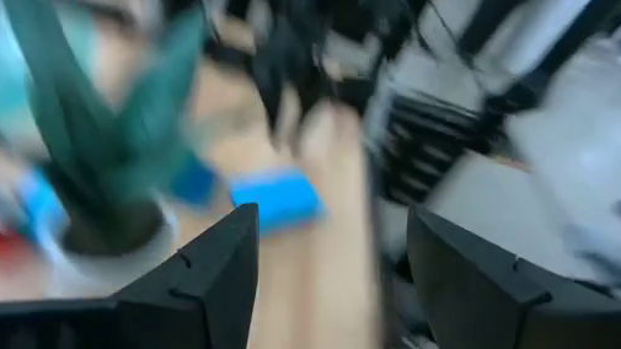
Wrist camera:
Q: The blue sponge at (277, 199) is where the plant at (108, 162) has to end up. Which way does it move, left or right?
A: Right.
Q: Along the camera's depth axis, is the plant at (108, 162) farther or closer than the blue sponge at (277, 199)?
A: Closer.
